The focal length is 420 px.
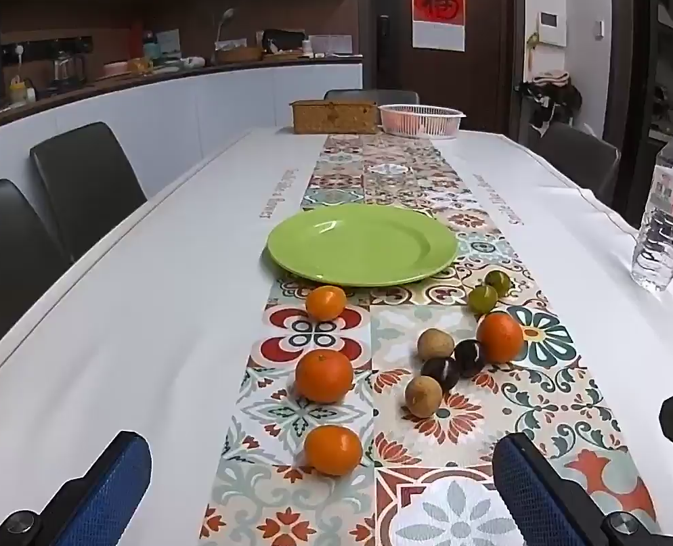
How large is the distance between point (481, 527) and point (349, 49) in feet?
7.938

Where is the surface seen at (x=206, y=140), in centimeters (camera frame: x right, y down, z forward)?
(-71.1, -75.3, 216.7)

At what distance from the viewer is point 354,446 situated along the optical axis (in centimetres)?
23.0

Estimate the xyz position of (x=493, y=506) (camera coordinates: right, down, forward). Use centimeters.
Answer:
(9.6, 13.6, 20.7)

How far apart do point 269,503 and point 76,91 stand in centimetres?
140.7

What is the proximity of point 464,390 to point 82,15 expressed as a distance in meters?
2.237

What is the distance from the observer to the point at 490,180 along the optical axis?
0.787 m

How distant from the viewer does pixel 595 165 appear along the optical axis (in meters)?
0.790

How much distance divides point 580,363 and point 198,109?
2189mm

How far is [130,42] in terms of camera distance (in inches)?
76.96

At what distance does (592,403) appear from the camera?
0.901 feet

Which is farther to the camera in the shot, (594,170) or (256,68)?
(256,68)

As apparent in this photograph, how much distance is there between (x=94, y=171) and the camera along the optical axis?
107.3 cm

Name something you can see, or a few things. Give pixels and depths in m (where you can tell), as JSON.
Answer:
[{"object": "water bottle", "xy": [669, 210]}, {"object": "wicker box", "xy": [335, 116], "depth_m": 1.198}, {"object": "pink basket", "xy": [422, 120], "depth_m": 1.169}, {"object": "green plate", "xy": [362, 245], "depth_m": 0.502}]

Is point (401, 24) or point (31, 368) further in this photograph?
point (401, 24)

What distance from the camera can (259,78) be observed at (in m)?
2.021

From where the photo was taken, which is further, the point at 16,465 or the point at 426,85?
the point at 426,85

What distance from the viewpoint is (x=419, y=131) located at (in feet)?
3.906
